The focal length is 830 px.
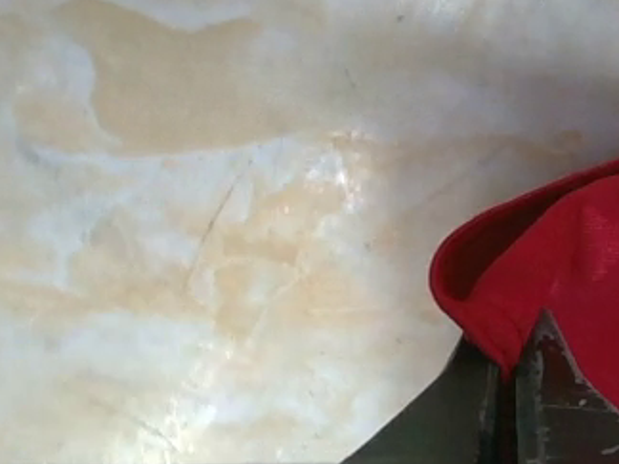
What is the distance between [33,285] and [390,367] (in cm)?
8.0

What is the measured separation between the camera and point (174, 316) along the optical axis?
0.613ft

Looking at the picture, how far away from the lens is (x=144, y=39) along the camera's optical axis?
0.151 metres

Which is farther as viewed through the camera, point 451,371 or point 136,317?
point 136,317

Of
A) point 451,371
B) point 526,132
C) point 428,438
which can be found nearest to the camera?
point 428,438

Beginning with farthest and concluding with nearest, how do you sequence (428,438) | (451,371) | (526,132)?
(526,132), (451,371), (428,438)

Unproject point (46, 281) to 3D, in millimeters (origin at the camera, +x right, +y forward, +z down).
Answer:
(-49, 178, 10)

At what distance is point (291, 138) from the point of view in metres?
0.165

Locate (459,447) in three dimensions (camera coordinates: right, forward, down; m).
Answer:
(0.015, 0.083, 0.022)

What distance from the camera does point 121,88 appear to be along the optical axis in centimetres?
15.6

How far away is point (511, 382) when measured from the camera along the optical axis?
0.343 ft

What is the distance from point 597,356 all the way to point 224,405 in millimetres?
90

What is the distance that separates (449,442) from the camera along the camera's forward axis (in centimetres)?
8.5

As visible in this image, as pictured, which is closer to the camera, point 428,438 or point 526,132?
point 428,438

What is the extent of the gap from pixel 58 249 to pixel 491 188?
3.42 inches

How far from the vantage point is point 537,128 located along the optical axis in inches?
6.63

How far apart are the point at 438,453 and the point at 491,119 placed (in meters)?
0.099

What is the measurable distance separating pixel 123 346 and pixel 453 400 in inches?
4.23

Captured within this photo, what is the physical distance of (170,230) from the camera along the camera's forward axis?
17.4 centimetres

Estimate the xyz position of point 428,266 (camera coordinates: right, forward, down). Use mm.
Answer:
(27, 187, 8)

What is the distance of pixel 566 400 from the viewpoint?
0.311 ft

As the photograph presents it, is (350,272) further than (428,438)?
Yes

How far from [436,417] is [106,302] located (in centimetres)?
10.4
